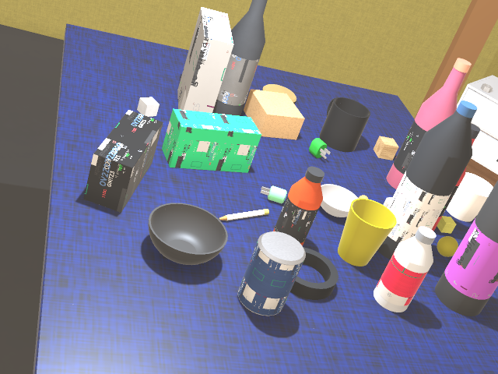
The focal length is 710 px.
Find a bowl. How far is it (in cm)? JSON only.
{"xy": [186, 233], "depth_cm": 116.9}
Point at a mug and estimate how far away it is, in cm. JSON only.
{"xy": [344, 125], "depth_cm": 157.7}
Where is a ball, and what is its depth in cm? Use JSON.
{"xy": [447, 246], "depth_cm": 134.9}
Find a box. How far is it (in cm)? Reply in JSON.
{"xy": [205, 61], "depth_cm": 140.4}
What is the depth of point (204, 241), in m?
1.160
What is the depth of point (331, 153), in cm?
159.1
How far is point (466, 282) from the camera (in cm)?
120.3
